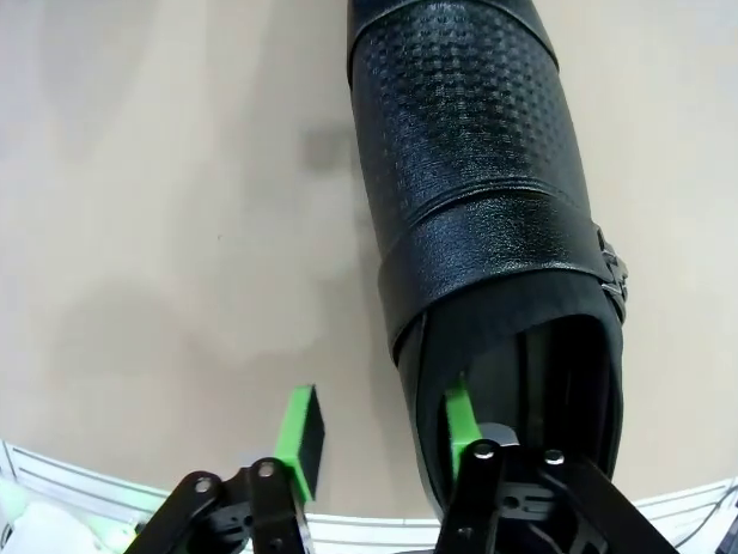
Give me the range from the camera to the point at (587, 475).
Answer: From where the picture was taken, the point at (587, 475) is about 0.086 m away.
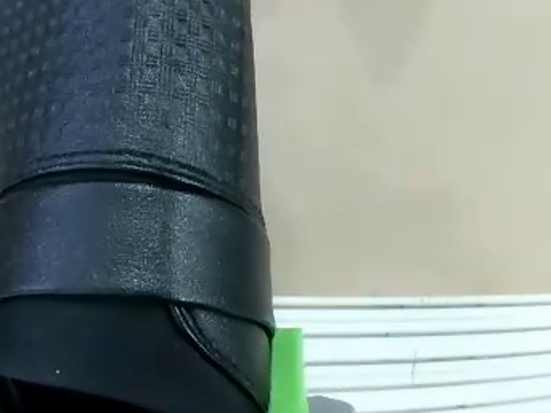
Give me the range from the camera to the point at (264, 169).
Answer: From where the picture was taken, the point at (264, 169) is about 0.402 m away.
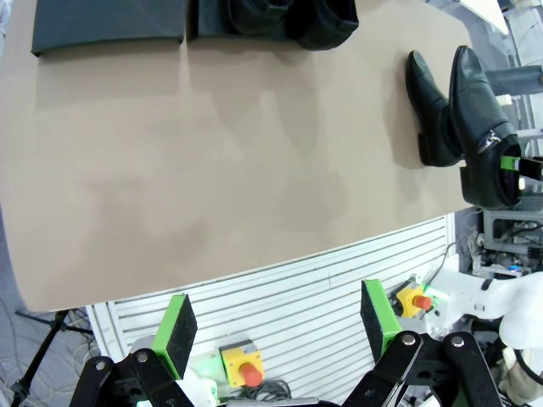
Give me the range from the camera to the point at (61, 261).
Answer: From where the picture was taken, the point at (61, 261) is about 0.354 m away.
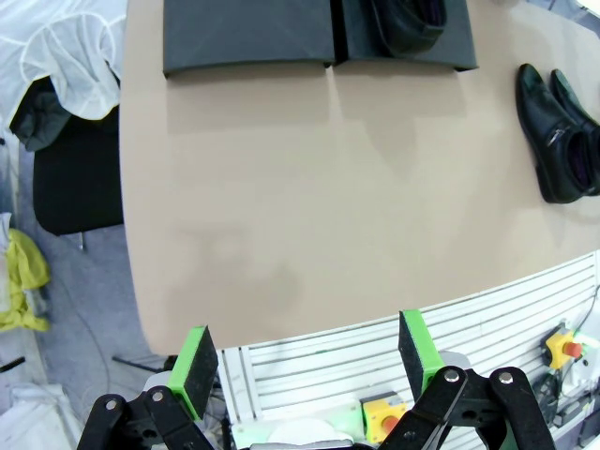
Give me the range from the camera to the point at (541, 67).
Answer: From where the picture was taken, the point at (541, 67) is about 0.532 m away.
